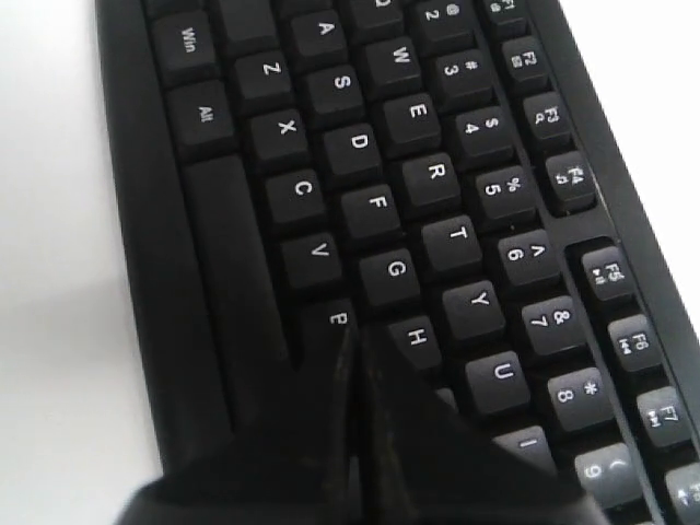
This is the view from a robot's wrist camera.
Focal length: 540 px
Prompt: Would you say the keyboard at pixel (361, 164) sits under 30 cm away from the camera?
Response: yes

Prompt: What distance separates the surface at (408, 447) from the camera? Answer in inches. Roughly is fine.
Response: approx. 3 in

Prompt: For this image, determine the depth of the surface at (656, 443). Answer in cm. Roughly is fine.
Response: approx. 13 cm

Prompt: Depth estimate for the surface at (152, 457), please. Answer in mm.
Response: approx. 151 mm

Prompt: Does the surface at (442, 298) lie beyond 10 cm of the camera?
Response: yes

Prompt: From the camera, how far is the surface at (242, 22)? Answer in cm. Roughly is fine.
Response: approx. 16 cm

